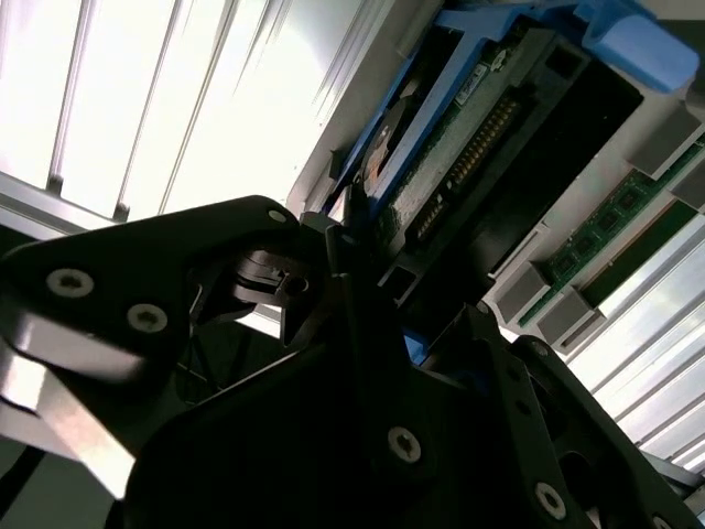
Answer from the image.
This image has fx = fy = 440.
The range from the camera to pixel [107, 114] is 23.5 cm.
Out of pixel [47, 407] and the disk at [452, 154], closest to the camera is pixel [47, 407].
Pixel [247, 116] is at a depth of 23.5 cm.
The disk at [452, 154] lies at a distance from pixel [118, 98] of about 21.0 cm.
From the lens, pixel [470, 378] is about 10.0 cm away.
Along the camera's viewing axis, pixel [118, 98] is 23.0 cm out.
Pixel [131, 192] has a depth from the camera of 25.8 cm.
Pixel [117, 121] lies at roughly 23.7 cm from the camera.
